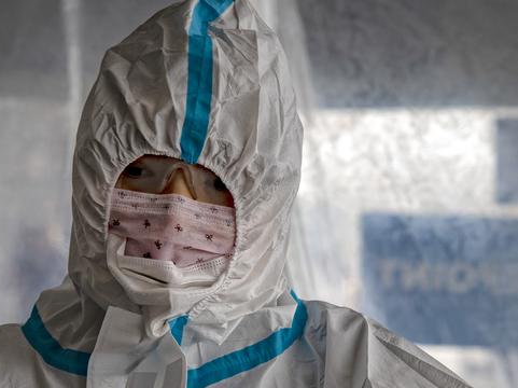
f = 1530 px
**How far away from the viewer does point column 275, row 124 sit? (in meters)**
~1.32 meters

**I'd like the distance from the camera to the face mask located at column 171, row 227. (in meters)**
~1.28 meters

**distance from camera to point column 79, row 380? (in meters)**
~1.33 meters

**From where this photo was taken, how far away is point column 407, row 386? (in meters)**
~1.29 meters

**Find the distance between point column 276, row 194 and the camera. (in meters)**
~1.32 meters

